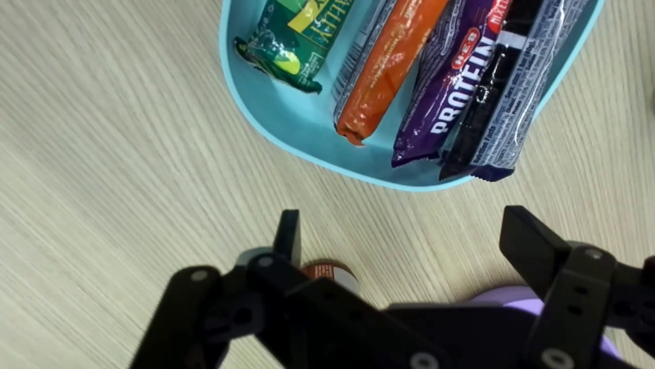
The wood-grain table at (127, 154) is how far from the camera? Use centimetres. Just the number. 25.0
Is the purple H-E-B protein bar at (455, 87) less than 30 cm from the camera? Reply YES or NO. YES
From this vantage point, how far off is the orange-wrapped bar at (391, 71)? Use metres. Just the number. 0.190
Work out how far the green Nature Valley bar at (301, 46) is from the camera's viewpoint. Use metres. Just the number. 0.197
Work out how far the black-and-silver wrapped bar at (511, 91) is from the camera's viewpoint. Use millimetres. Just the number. 196
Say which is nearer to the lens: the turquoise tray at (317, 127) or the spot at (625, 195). turquoise tray at (317, 127)
